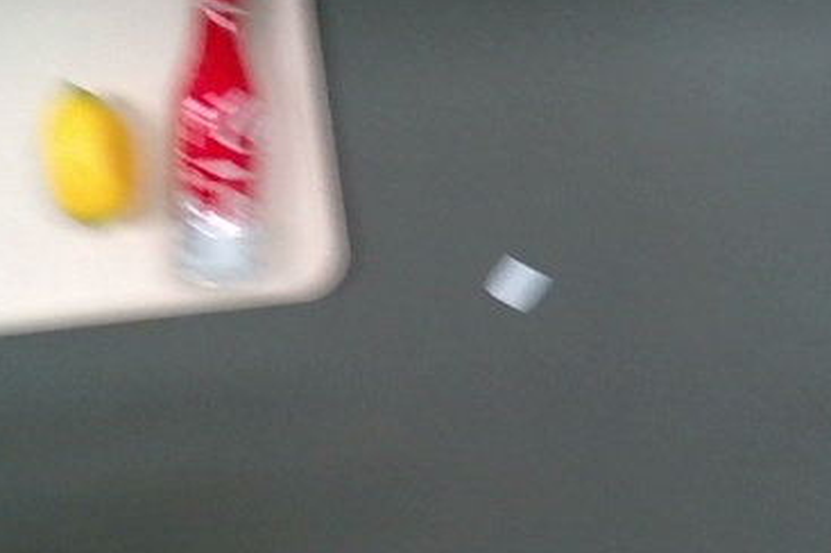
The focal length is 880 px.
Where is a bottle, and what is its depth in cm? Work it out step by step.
Position in the image: (220, 105)
Opposite edges: (177, 128), (261, 128)
Apparent size = 261 − 177 = 84 px
Real size ≈ 5.0 cm
Depth = focal length × real size ÷ apparent size = 880 × 5.0 ÷ 84 = 52.4 cm
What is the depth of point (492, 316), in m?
0.590
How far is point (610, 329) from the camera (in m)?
0.596
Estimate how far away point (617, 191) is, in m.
0.583
